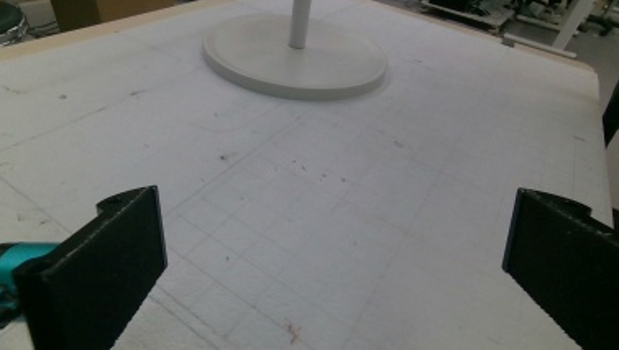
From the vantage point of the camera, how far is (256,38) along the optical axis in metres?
0.414

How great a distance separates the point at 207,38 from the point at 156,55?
5.8 centimetres

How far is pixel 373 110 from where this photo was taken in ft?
1.164

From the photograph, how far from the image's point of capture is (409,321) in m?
0.181

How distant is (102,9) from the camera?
1359 millimetres

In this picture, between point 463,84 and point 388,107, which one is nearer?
point 388,107

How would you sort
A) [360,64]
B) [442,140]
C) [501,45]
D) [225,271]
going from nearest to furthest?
[225,271] → [442,140] → [360,64] → [501,45]

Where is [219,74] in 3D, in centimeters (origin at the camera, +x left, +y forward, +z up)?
(9.3, 36.5, 10.3)

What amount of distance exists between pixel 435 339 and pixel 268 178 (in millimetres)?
143

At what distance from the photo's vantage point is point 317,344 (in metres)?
0.164

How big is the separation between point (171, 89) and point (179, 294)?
0.715ft

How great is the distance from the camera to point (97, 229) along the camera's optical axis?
67mm

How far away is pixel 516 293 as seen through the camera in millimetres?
205

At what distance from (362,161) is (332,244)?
3.61 inches

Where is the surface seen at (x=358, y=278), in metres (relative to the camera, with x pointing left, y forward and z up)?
(-0.027, 0.197, -0.057)

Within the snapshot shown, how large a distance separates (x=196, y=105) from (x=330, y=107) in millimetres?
125

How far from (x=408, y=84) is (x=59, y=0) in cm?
162.5

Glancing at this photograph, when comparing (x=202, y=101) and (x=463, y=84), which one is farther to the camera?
(x=463, y=84)

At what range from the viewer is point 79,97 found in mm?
296

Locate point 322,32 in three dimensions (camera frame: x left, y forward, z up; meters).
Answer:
(-0.016, 0.461, 0.183)

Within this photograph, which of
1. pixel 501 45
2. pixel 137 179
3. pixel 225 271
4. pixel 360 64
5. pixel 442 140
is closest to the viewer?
pixel 225 271

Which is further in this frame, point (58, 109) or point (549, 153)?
point (549, 153)

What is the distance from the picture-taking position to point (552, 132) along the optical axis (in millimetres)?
378
